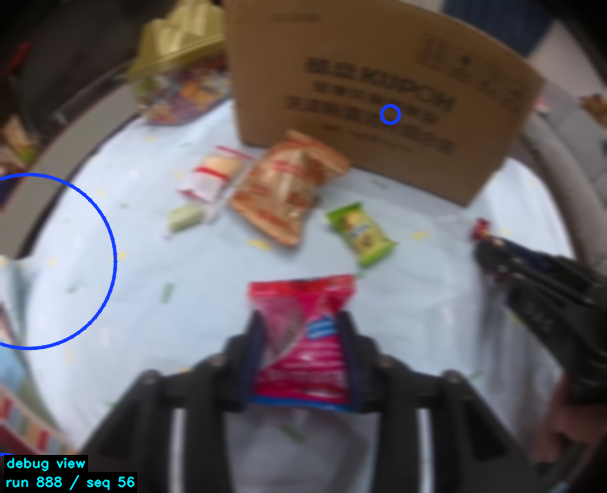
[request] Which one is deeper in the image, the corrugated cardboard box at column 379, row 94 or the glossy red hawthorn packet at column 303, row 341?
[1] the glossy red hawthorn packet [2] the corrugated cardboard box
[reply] 2
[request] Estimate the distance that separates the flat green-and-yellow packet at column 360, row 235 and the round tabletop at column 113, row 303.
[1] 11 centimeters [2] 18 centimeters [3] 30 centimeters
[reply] 2
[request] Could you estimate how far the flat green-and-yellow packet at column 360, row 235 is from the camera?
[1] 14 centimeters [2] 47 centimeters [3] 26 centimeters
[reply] 1
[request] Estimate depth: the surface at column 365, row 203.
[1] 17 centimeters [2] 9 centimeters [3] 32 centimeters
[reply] 1
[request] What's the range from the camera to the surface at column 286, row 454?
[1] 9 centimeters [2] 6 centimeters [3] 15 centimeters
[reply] 1
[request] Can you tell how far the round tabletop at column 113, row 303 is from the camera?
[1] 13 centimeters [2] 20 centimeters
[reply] 1
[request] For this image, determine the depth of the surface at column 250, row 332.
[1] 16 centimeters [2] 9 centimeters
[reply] 2
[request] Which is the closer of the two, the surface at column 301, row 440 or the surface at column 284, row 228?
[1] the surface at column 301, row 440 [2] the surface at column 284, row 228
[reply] 1
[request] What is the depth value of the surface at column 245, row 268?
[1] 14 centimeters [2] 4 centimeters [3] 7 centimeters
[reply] 1
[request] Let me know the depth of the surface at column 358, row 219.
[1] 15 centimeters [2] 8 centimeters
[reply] 1
